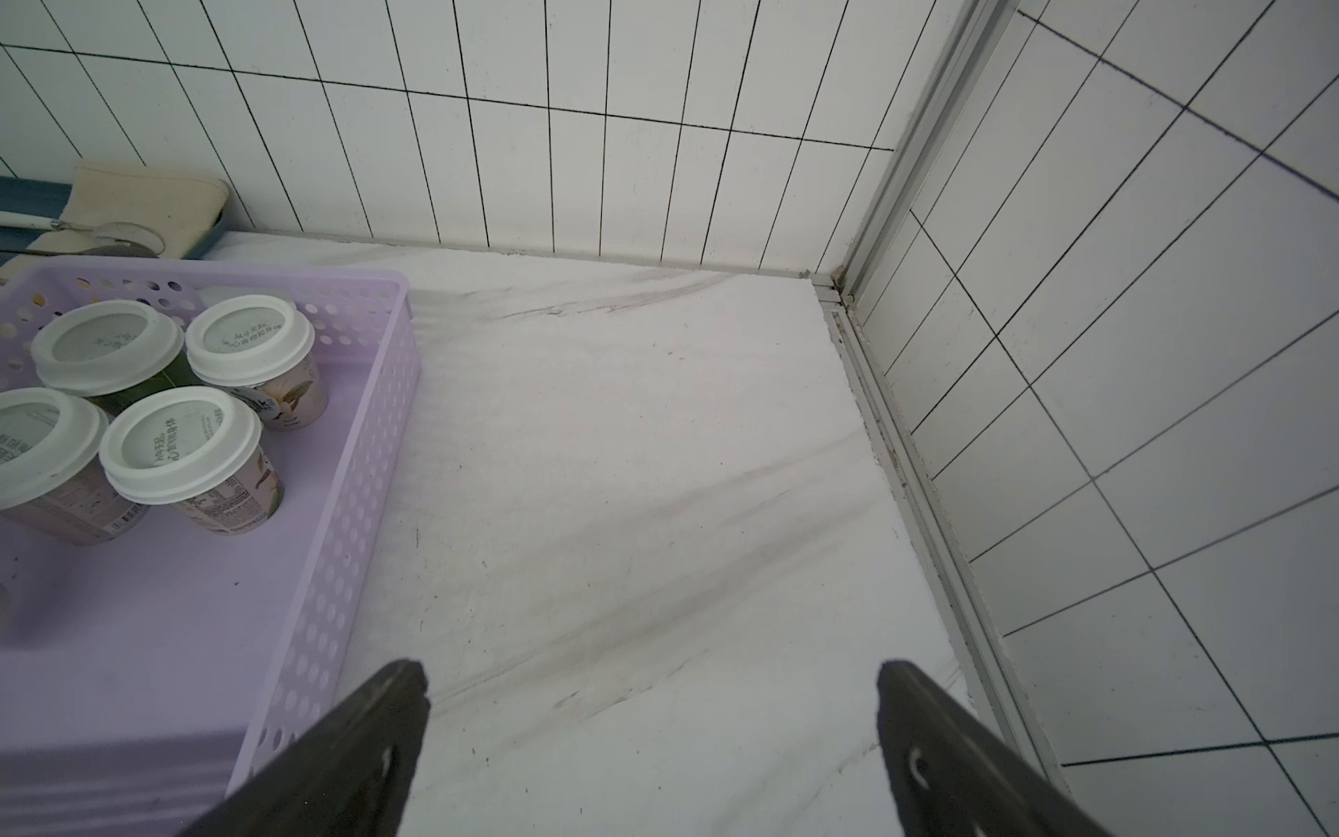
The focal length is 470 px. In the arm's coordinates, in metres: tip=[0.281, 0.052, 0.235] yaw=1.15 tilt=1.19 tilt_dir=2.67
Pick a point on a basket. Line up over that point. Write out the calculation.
Basket: pixel (346, 471)
Spot straight below the gripper: (603, 798)
Offset right in the image: about -0.162 m
Offset up in the image: about 0.132 m
Image right, in the arm's axes = (cos(yaw), sin(yaw)) = (cos(1.15), sin(1.15)) = (0.408, 0.913)
Image up, in the arm's axes = (-sin(yaw), cos(yaw)) = (-0.913, 0.408)
Move = offset right * image right + offset up * image up = -0.162 * (0.408, 0.913) + 0.132 * (-0.913, 0.408) = (-0.187, -0.094) m
New position = tip + move = (0.281, 0.052) + (-0.187, -0.094) = (0.094, -0.042) m
Distance to move = sqrt((-0.187)^2 + (-0.094)^2) = 0.209 m
Lined up before moving (within 0.02 m)? 0.209 >= 0.02, so no
